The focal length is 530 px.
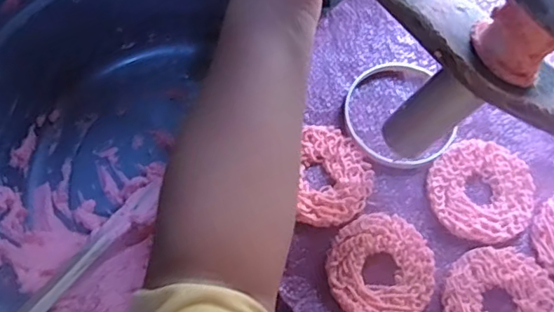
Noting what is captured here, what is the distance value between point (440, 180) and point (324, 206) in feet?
0.305

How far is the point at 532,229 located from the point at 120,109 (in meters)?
0.440

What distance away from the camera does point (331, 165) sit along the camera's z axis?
41.5 cm

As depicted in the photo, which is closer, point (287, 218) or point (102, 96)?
point (287, 218)

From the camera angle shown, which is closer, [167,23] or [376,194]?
[376,194]

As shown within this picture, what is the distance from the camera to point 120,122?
0.608 meters

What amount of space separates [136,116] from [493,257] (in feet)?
1.326

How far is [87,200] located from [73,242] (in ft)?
0.168

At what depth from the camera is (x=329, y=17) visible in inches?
17.87

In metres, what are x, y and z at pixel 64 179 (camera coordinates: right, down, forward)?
(-0.240, 0.026, 0.589)

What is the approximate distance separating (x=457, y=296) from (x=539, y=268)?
0.066 metres

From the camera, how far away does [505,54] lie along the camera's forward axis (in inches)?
11.59

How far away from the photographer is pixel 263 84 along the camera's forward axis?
29.3 cm

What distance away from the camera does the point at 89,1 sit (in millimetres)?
538

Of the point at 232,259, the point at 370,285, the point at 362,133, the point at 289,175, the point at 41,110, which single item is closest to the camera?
the point at 232,259

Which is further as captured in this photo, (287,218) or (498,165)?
(498,165)

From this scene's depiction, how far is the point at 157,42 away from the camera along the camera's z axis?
619 mm

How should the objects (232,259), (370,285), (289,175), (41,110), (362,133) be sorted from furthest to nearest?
1. (41,110)
2. (362,133)
3. (370,285)
4. (289,175)
5. (232,259)

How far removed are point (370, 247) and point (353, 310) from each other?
1.86 inches

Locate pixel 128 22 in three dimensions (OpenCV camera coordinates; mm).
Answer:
(-167, -150, 587)

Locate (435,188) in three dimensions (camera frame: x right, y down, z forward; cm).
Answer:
(12.1, 2.5, 41.3)

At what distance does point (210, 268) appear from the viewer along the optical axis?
266 mm

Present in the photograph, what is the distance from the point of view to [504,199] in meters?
0.418
